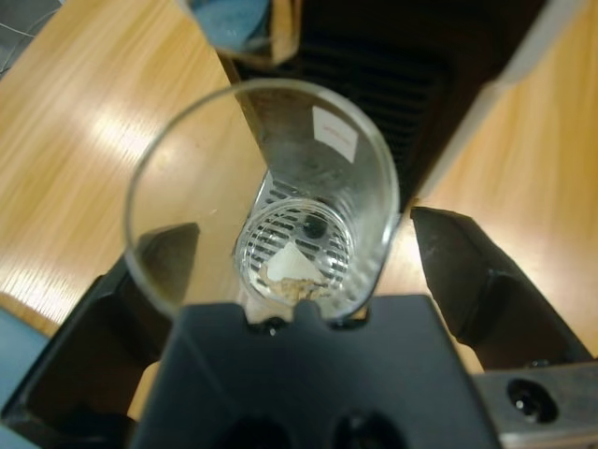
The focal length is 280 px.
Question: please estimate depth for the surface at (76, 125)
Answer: ~9.1 inches.

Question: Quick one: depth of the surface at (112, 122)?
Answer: ~8.9 inches.

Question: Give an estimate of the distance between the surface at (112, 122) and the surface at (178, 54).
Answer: ~3.2 inches.

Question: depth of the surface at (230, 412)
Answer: ~1.7 inches.

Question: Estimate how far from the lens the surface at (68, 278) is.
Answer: ~7.6 inches.

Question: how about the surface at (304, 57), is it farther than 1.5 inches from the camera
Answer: Yes.

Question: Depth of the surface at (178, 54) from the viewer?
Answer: ~9.4 inches.

